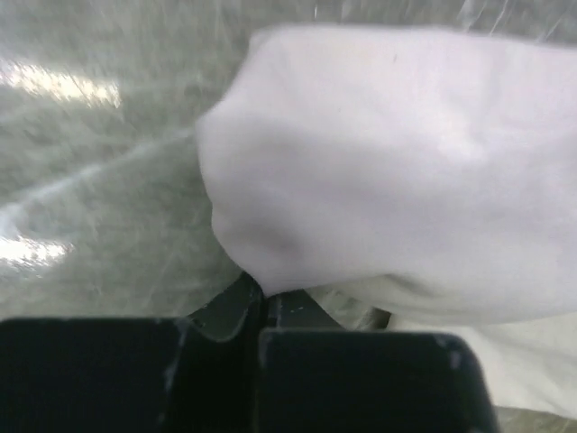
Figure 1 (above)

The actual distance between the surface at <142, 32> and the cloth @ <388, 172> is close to twelve centimetres.
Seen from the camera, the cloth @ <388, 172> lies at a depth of seventeen centimetres.
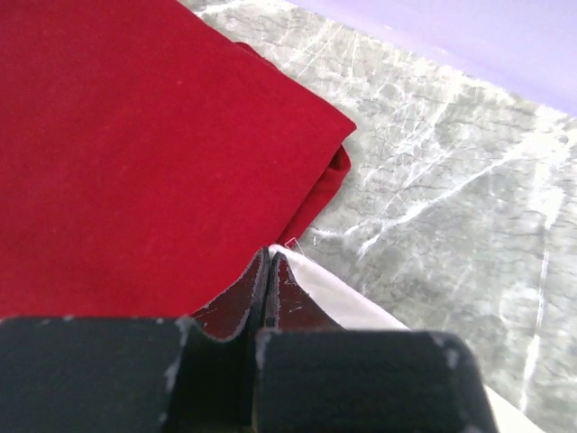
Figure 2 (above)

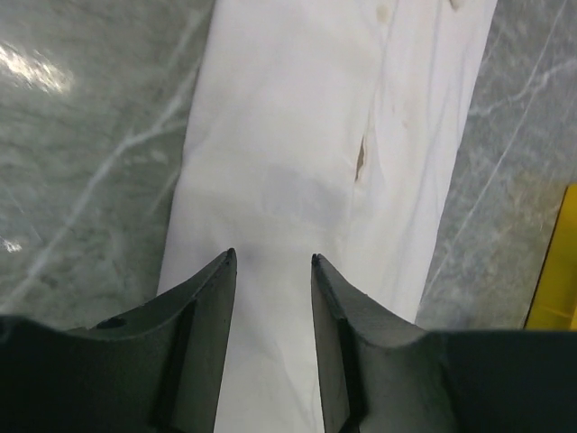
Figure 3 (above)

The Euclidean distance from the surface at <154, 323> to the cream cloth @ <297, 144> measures seventeen centimetres.
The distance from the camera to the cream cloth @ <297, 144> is twenty-three centimetres.
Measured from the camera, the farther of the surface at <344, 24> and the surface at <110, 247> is the surface at <344, 24>.
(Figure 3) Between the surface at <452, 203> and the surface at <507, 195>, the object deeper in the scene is the surface at <507, 195>.
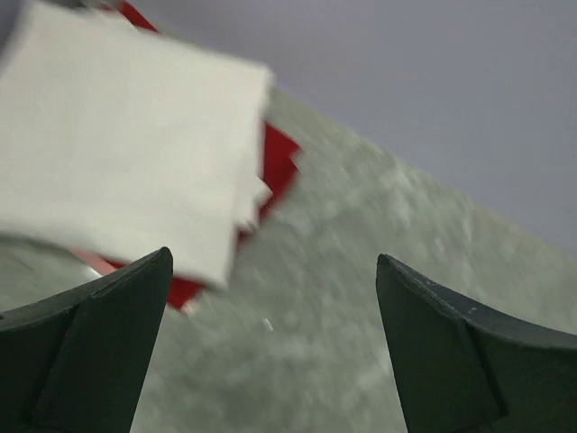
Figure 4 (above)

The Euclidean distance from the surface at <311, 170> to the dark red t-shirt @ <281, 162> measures seven centimetres.
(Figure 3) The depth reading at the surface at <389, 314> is nine centimetres.
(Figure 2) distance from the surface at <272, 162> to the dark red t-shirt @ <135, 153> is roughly eight centimetres
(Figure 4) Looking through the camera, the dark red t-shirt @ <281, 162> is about thirty-eight centimetres away.
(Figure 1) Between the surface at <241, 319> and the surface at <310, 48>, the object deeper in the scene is the surface at <310, 48>.
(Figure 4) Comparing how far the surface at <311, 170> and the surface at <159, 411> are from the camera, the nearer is the surface at <159, 411>.
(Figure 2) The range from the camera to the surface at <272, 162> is twenty-one centimetres.
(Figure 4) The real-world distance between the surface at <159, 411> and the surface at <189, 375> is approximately four centimetres.
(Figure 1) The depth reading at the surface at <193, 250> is sixteen centimetres.
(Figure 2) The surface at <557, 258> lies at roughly twenty-six centimetres from the camera.
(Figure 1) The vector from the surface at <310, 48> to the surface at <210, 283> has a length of twelve centimetres.
